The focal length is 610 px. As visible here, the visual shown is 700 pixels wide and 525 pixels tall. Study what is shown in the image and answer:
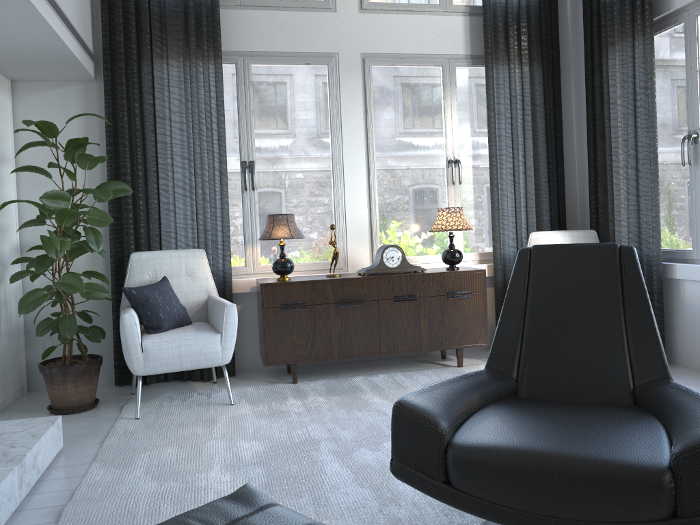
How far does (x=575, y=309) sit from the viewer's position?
195 centimetres

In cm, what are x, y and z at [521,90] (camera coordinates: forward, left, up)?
(424, -120, 103)

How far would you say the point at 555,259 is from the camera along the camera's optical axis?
203 centimetres

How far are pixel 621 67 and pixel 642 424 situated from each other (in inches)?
112

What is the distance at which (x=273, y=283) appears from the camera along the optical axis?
3.50 metres

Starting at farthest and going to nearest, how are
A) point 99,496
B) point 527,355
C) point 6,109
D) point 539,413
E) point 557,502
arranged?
1. point 6,109
2. point 99,496
3. point 527,355
4. point 539,413
5. point 557,502

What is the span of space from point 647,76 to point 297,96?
216 cm

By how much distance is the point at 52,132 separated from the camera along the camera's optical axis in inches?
122

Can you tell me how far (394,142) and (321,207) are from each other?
68 centimetres

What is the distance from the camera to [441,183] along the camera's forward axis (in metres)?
4.25

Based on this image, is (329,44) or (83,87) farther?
(329,44)

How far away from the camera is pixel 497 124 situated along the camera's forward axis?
13.7 ft

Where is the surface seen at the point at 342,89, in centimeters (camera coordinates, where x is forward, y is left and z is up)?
(408, 5, 100)

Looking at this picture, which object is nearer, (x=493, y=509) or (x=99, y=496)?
(x=493, y=509)

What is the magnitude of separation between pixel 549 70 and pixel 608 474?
11.6 ft

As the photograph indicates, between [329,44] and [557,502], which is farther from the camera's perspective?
[329,44]

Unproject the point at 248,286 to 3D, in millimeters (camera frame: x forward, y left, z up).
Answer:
(3890, 652, -312)

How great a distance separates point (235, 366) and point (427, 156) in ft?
6.33

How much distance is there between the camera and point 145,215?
372 centimetres

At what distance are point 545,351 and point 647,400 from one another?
327 mm

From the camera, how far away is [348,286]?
3593 millimetres

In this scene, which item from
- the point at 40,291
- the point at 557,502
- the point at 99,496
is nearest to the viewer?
the point at 557,502

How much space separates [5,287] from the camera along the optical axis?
134 inches
